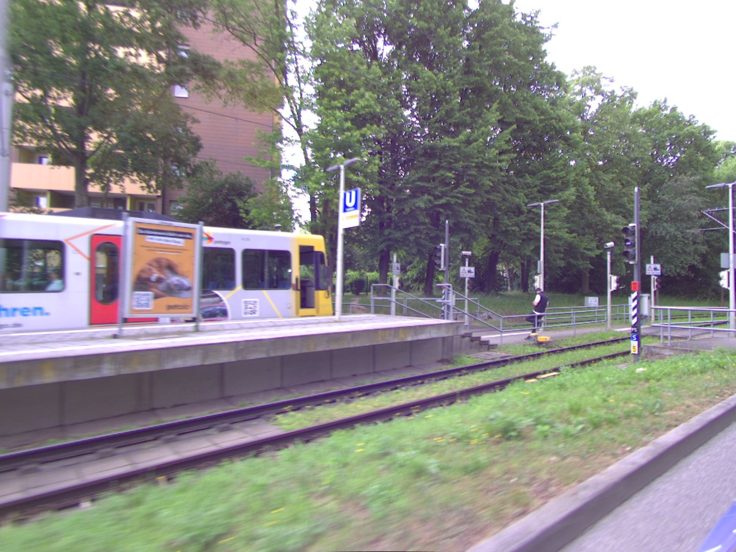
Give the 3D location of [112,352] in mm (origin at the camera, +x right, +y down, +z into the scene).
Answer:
(-3668, 1062, 6742)

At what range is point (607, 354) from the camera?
1187cm

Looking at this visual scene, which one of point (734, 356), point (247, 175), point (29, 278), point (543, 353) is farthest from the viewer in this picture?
point (247, 175)

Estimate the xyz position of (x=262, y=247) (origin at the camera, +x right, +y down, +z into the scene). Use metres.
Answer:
(-3.00, -0.79, 13.18)

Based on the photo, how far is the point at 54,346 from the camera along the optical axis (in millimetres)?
7168

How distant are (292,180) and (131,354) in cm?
1548

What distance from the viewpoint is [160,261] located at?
926 centimetres

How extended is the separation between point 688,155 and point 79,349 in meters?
43.6

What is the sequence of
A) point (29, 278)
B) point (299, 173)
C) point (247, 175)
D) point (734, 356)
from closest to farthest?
1. point (734, 356)
2. point (29, 278)
3. point (299, 173)
4. point (247, 175)

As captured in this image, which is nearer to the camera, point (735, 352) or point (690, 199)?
point (735, 352)

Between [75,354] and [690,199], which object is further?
[690,199]

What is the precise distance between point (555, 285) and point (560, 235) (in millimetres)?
19483

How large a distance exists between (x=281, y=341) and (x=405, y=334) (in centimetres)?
315

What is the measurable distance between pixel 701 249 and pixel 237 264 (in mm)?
42299

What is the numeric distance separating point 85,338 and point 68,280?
9.73ft

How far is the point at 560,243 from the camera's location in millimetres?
29697

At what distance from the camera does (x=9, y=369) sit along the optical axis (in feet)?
19.7

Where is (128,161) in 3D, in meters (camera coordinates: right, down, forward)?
(-10.60, -4.91, 20.63)

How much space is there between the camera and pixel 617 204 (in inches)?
1338

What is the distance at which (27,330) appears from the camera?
9641 millimetres

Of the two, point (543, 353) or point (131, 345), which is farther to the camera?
point (543, 353)

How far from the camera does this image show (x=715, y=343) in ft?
35.1

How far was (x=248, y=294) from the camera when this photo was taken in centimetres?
1296
